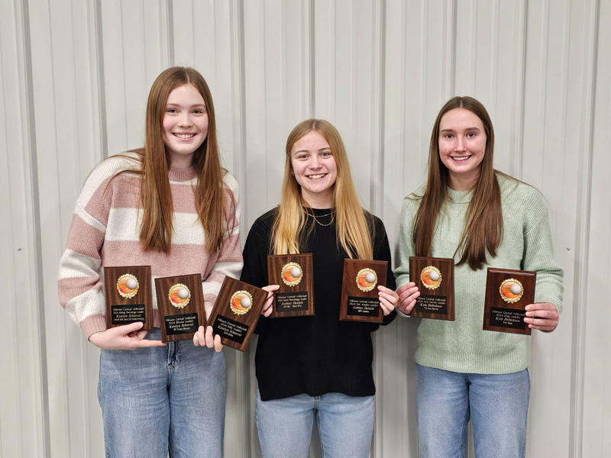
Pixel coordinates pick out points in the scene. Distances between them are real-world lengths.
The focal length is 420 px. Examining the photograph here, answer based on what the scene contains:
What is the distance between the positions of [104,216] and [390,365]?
156 centimetres

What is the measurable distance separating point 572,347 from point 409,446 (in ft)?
3.27

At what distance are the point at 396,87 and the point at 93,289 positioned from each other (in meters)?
1.64

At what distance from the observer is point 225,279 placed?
1572 mm

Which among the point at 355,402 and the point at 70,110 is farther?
the point at 70,110

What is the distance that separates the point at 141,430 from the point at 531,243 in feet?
5.70

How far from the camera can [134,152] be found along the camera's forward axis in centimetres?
172

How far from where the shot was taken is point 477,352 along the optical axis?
5.82 feet

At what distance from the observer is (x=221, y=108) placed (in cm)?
210

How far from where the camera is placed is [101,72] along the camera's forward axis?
2.06 meters

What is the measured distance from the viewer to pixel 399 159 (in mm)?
2152

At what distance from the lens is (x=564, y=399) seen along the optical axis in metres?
2.23

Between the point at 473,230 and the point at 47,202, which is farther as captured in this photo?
the point at 47,202

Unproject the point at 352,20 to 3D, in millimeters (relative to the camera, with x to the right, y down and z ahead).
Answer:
(232, -1030, 2086)

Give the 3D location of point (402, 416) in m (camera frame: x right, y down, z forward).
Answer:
(0.51, 0.99, 2.23)

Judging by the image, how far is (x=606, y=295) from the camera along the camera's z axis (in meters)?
2.20

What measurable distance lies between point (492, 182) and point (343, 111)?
785mm

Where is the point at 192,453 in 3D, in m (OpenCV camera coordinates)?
(-0.45, 0.90, 1.70)

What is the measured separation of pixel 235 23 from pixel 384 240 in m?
1.27

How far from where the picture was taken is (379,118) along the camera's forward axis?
2123 millimetres

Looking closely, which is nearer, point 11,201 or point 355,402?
point 355,402
